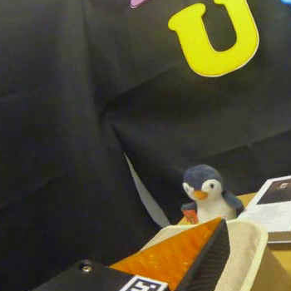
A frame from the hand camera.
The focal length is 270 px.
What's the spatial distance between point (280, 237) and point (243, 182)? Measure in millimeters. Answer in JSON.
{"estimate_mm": 554}
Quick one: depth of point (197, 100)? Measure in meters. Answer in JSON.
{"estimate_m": 1.010}
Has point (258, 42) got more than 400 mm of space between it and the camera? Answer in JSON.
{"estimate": true}
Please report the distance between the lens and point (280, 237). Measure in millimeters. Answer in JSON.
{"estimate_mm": 475}
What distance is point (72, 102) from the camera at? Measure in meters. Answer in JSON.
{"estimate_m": 1.187}
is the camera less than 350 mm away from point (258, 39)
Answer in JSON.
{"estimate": false}
